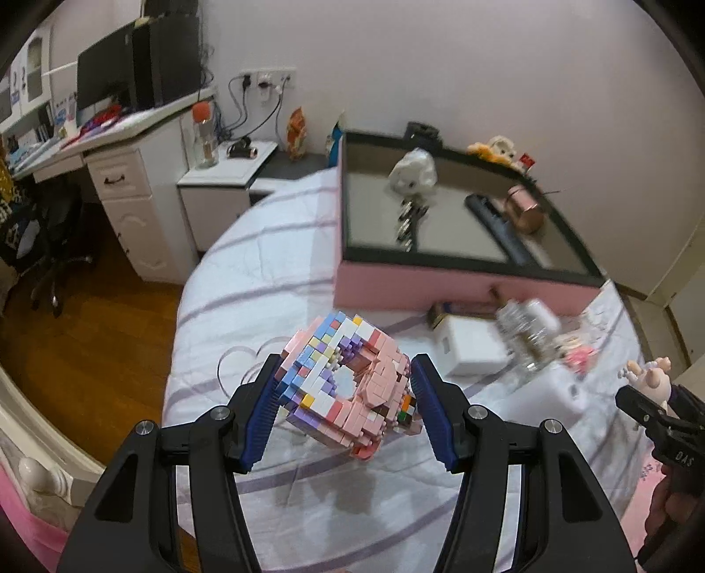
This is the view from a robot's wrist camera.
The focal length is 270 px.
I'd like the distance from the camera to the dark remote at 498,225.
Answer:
280 mm
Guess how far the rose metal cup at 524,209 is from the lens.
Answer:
286 mm
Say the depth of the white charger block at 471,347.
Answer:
166 mm
